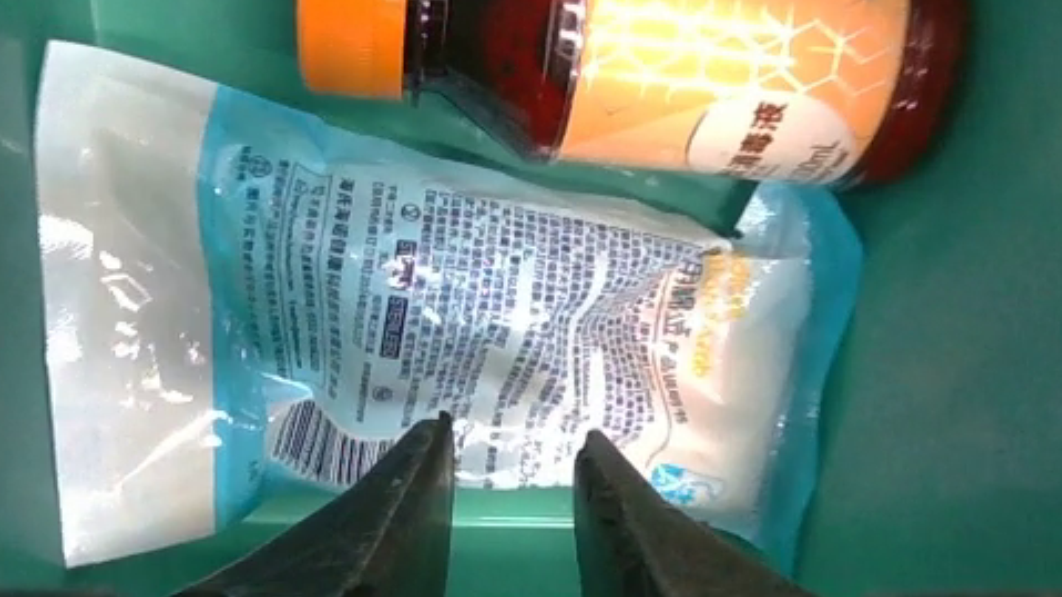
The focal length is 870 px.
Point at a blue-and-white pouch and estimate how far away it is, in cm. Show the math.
Pixel: (426, 320)
Edges: (45, 302), (852, 310)
Size in the image = √((852 - 45)² + (310 - 302)²) = 807 px
Real size ≈ 15.1 cm
Depth = focal length × real size / size in the image = 870 × 15.1 / 807 = 16.3 cm
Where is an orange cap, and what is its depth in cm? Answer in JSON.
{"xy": [355, 1], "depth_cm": 12.6}
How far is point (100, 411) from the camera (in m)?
0.160
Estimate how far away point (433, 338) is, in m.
0.163
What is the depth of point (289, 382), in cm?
17.3
